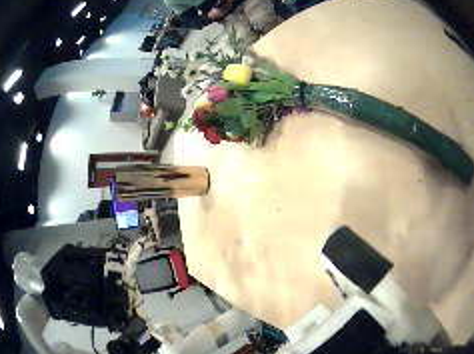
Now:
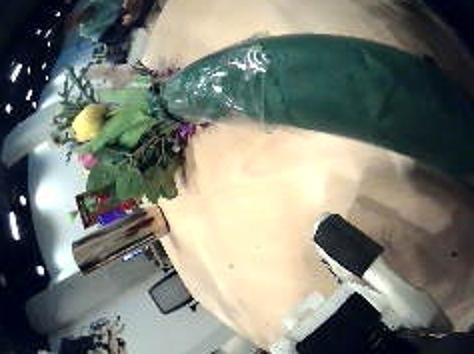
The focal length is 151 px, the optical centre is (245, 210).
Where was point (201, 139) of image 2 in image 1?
[294, 118]
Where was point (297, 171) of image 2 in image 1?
[350, 141]
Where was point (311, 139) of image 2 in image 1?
[358, 130]
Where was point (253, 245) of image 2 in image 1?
[312, 184]
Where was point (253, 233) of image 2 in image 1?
[315, 175]
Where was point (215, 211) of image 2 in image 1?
[286, 163]
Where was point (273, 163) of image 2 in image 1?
[339, 137]
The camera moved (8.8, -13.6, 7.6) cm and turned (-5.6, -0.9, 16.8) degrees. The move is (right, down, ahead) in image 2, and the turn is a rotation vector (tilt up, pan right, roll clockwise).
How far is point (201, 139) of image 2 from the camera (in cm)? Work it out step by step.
Same point in image 1: (294, 118)
Lens distortion: too large to triangulate
Depth ≈ 15.2 cm
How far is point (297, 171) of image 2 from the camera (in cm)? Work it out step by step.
Same point in image 1: (350, 141)
Lens distortion: too large to triangulate
Depth ≈ 9.5 cm
